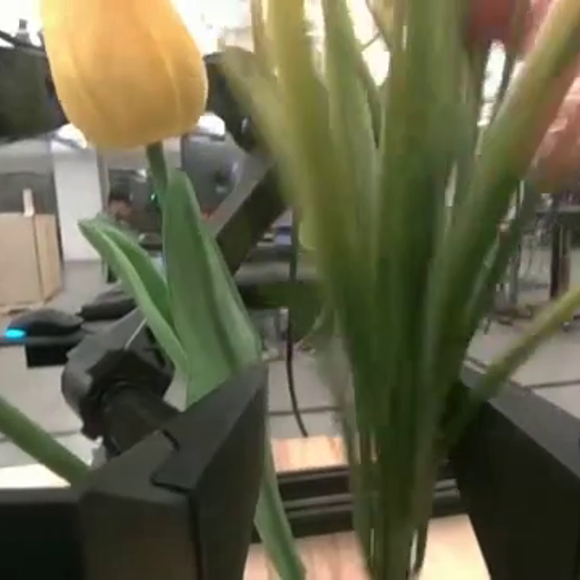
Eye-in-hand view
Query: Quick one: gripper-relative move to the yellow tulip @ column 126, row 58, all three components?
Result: left by 4.9 cm, up by 6.3 cm, forward by 2.7 cm
